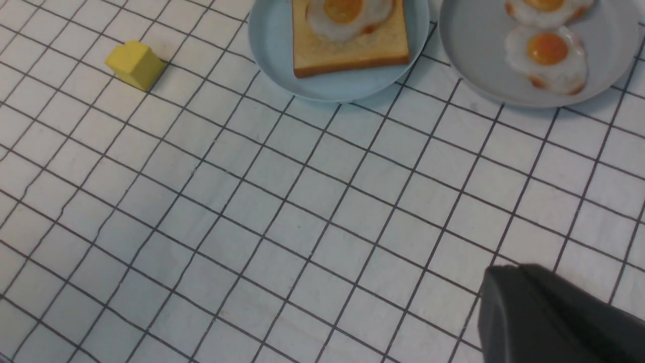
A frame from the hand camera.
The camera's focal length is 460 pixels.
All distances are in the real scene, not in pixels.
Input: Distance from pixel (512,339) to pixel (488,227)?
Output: approximately 33.7 cm
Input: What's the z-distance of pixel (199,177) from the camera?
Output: approximately 45.2 cm
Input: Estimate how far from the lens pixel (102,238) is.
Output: approximately 44.0 cm
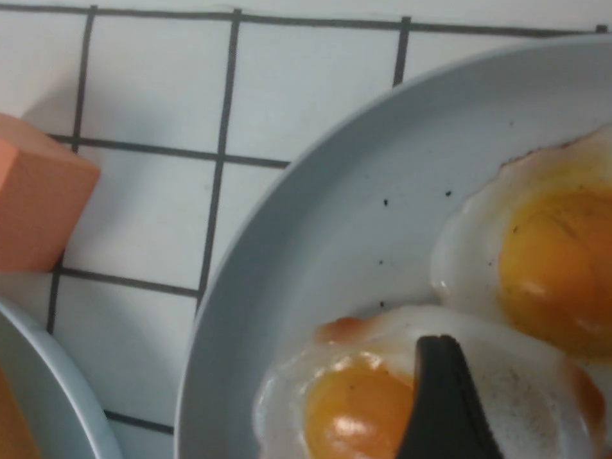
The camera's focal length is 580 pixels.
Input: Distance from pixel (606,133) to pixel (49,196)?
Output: approximately 14.5 cm
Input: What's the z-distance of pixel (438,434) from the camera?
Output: approximately 8.6 cm
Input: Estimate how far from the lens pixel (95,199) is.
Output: approximately 18.0 cm
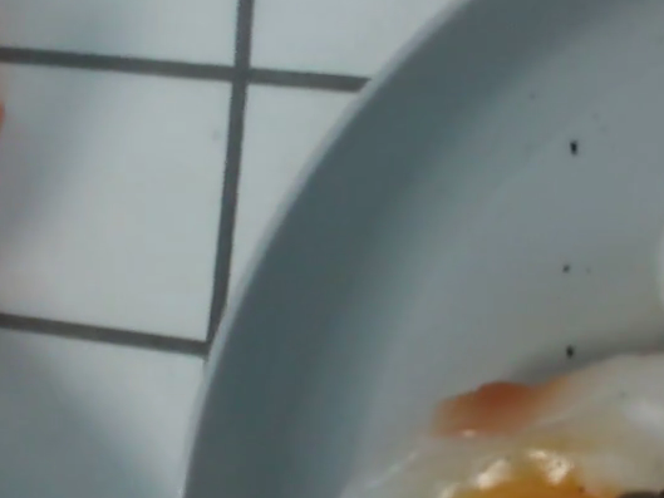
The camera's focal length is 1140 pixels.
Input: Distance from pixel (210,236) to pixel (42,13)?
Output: approximately 4.4 cm
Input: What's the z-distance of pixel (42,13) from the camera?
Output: approximately 17.8 cm
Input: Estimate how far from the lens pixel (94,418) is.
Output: approximately 17.3 cm
